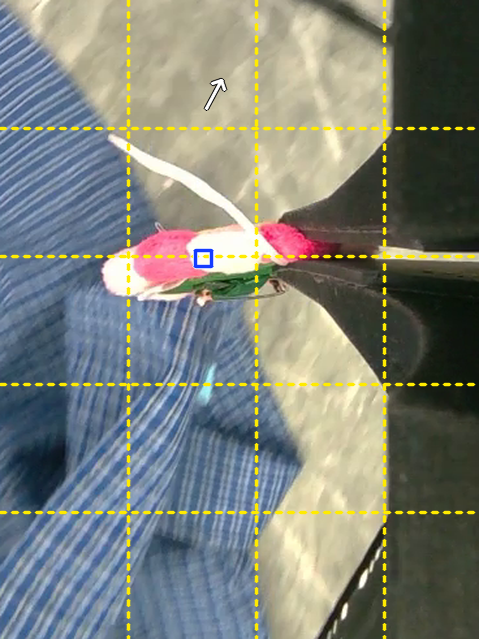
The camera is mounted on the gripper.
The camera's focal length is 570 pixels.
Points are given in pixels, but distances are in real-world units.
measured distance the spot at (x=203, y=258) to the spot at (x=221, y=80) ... 20.7 cm
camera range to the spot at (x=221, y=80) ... 29.6 cm
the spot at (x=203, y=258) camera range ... 12.5 cm
